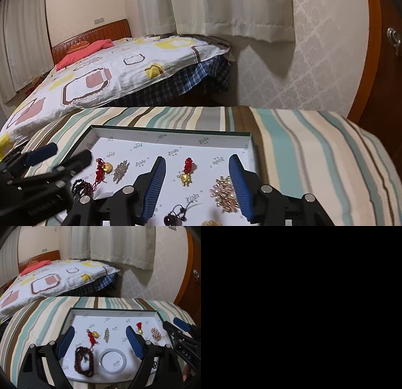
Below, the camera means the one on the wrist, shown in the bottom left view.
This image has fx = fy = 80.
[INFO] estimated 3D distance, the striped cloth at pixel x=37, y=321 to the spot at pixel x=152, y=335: 416mm.
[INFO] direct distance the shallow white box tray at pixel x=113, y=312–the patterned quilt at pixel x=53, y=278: 541mm.
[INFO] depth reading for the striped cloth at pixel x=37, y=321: 224mm.
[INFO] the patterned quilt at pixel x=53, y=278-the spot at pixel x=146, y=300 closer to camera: The spot at pixel x=146, y=300.
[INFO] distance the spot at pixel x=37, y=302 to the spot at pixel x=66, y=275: 341mm.
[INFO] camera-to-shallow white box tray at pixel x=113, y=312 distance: 252mm.
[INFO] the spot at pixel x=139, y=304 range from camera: 329mm.
